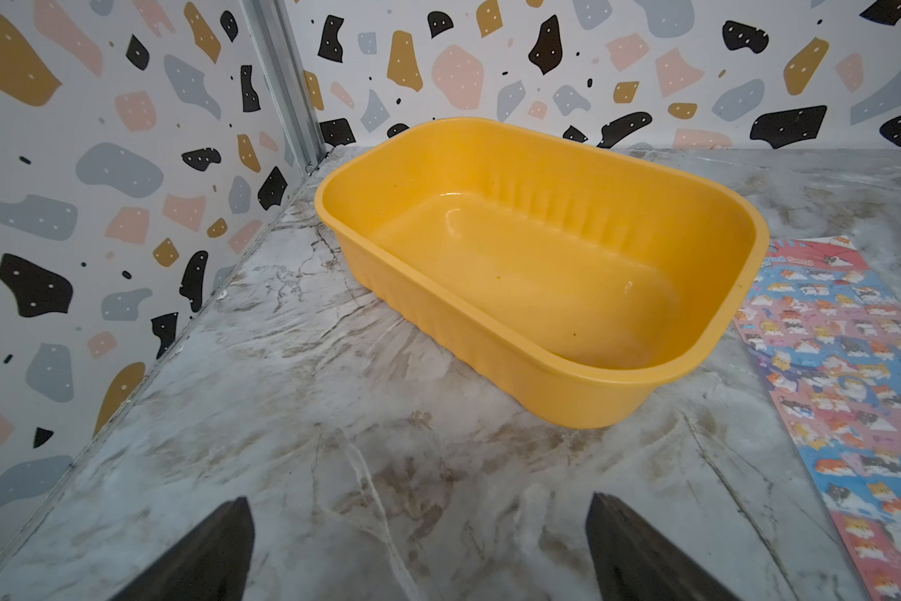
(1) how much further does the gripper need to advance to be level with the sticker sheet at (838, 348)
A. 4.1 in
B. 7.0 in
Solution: A
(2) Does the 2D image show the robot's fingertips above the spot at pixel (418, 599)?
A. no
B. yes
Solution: B
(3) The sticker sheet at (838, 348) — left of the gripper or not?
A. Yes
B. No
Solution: B
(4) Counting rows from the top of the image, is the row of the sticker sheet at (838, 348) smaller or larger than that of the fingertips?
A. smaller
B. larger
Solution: A
